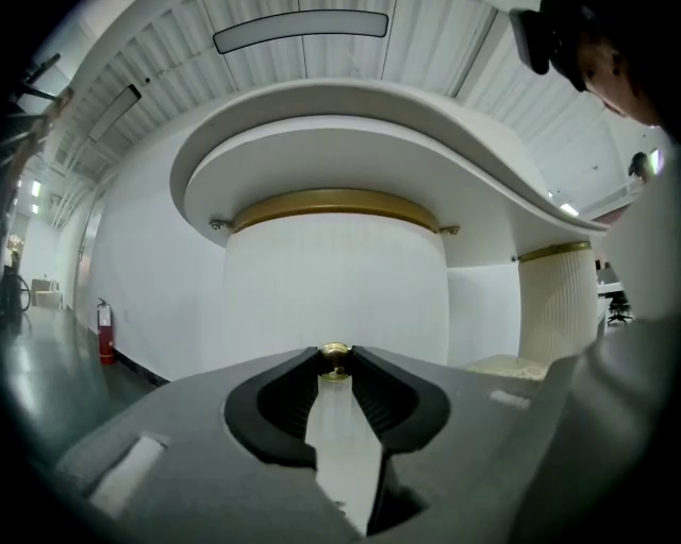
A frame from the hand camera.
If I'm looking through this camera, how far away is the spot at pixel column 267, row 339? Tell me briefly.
Its depth is about 120 millimeters.
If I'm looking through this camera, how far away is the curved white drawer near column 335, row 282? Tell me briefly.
Its depth is about 123 millimeters.
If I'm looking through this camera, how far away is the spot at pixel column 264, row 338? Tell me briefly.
Its depth is about 119 millimeters.
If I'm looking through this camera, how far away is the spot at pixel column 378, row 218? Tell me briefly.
Its depth is about 137 millimeters.
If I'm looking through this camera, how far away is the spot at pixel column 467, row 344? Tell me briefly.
Its depth is about 616 millimeters.
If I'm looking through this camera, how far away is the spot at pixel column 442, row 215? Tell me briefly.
Its depth is about 180 millimeters.
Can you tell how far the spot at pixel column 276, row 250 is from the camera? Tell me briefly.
I'd estimate 131 millimeters.
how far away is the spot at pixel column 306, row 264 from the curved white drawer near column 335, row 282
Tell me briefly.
Roughly 27 millimeters.
